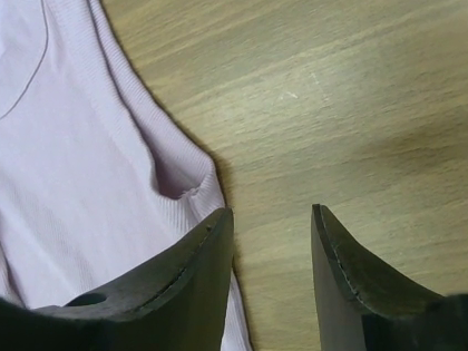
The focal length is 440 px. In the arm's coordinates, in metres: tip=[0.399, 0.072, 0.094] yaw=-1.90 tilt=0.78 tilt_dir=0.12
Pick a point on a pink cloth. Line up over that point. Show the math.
Pink cloth: at (65, 178)
Spot straight below the gripper: (330, 175)
Error right in the picture ≈ -0.175 m
Error up in the picture ≈ -0.016 m
Picture right, in the arm's axes = (cos(yaw), sin(yaw)) = (cos(-1.90), sin(-1.90)) = (-0.323, -0.946)
Picture up, in the arm's axes = (-sin(yaw), cos(yaw)) = (0.946, -0.323)
Move = error right × picture right + error up × picture up = -0.175 × (-0.323, -0.946) + (-0.016) × (0.946, -0.323) = (0.041, 0.171) m
New position = tip + move = (0.399, 0.072) + (0.041, 0.171) = (0.440, 0.243) m
Distance to move = √(0.041² + 0.171²) = 0.176 m
Lined up to begin with (within 0.02 m)? 0.176 ≥ 0.02, so no
